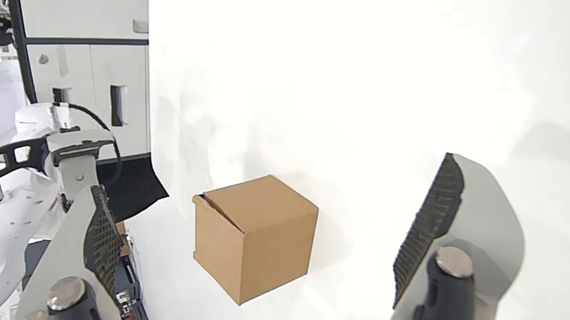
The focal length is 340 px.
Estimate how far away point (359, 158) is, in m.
0.26
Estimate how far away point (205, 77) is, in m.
0.45
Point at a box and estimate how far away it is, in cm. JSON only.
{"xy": [253, 228], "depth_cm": 27.3}
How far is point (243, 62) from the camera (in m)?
0.37
